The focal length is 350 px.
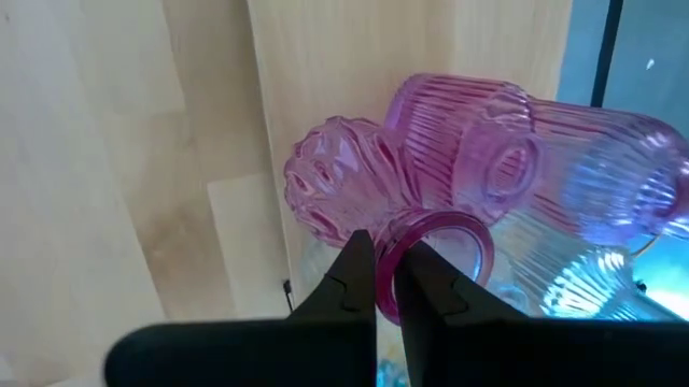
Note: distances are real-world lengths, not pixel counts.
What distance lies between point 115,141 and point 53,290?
0.347 feet

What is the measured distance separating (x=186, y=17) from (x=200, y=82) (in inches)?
1.35

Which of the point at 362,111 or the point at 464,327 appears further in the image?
the point at 362,111

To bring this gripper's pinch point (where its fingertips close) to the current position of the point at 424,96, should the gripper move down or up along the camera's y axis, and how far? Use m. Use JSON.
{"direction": "up", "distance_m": 0.067}

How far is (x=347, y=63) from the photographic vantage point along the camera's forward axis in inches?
7.27

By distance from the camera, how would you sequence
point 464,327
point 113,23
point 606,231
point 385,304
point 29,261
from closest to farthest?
point 464,327 < point 385,304 < point 606,231 < point 113,23 < point 29,261

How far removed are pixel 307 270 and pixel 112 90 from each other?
0.492ft

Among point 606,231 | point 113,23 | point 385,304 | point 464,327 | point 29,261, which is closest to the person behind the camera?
point 464,327

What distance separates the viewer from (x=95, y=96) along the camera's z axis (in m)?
0.190

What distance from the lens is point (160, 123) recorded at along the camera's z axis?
8.06 inches

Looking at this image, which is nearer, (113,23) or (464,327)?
(464,327)

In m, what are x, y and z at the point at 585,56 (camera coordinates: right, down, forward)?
(0.953, -0.535, 1.370)

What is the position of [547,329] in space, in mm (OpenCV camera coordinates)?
(21, 14, 36)

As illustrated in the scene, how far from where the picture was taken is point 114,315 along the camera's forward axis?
0.236 meters

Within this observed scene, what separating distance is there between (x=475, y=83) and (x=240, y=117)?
0.452ft

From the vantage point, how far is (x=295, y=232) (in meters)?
0.207

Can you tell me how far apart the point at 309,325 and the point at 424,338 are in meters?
0.040

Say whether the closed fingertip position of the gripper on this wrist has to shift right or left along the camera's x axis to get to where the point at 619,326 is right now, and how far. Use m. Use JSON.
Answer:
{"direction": "right", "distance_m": 0.018}

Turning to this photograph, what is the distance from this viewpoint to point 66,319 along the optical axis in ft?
0.742

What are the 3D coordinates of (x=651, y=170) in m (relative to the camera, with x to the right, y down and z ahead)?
(0.123, -0.009, 0.138)

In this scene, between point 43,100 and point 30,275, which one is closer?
point 43,100

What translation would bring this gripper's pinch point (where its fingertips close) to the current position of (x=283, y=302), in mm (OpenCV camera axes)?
(-58, 69, 168)

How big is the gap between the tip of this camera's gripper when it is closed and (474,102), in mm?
85

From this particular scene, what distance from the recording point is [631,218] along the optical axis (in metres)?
0.145

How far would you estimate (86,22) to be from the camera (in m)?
0.177

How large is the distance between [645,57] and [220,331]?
2.020 metres

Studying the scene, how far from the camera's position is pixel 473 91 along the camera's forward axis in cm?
15.5
